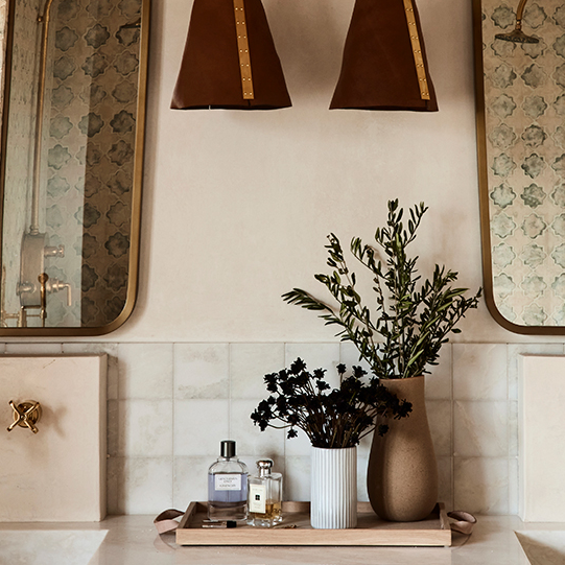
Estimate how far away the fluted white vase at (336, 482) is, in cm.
182.5
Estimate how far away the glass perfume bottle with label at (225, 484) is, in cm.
193.1
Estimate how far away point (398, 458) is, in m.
1.863
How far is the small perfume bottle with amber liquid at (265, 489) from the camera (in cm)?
185.5
